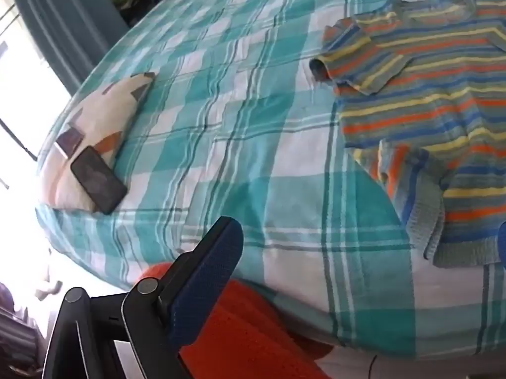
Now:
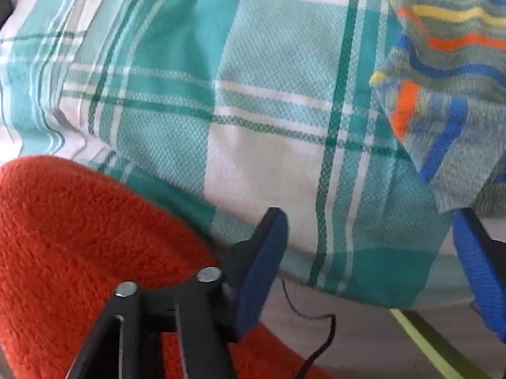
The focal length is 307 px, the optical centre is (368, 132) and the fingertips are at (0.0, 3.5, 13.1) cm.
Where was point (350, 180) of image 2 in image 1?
[340, 268]
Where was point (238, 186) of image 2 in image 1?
[281, 278]
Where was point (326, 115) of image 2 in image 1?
[319, 236]
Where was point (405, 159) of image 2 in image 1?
[365, 250]
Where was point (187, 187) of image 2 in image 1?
[257, 282]
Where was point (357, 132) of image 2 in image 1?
[336, 242]
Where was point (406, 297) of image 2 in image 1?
[406, 345]
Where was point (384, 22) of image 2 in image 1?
[345, 177]
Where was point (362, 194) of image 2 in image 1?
[349, 275]
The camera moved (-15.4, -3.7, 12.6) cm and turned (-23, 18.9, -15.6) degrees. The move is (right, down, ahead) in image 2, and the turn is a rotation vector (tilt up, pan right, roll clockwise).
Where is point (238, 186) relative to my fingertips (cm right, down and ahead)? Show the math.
Same point in image 1: (281, 278)
Lens distortion: too large to triangulate
Depth by eye ≈ 18.4 cm
Right of the camera ≈ -8.4 cm
Down from the camera ≈ 3.5 cm
From the fingertips = (right, down, depth) − fingertips = (-8.4, 3.5, 18.4) − (0.0, 3.5, 13.1) = (-8.4, 0.0, 5.3) cm
Would the fingertips close on that exact spot? no
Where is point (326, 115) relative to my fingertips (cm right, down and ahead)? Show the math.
Same point in image 1: (319, 236)
Lens distortion: small
Corrected for the turn = (319, 236) rotated by (23, -18.9, 15.6) degrees = (198, 81)
Disparity in x = 198 − 326 = -128 px
Pixels from centre = 198 − 368 = -170 px
Depth = (focal length × move right − pixels from centre × move ahead) / disparity = (307 × (-15.4) − (-170) × 12.6) / (-128) = (-4727.8 − (-2142)) / (-128) = -2585.8 / (-128) = 20.2 cm
Right of the camera = (x − centre x) × depth / focal length = (326 − 368) × 20.2 / 307 = -2.8 cm
Down from the camera = (y − centre y) × depth / focal length = (115 − 132) × 20.2 / 307 = -1.1 cm
From the fingertips = (right, down, depth) − fingertips = (-2.8, -1.1, 20.2) − (0.0, 3.5, 13.1) = (-2.8, -4.6, 7.1) cm
Would the fingertips close on that exact spot? no
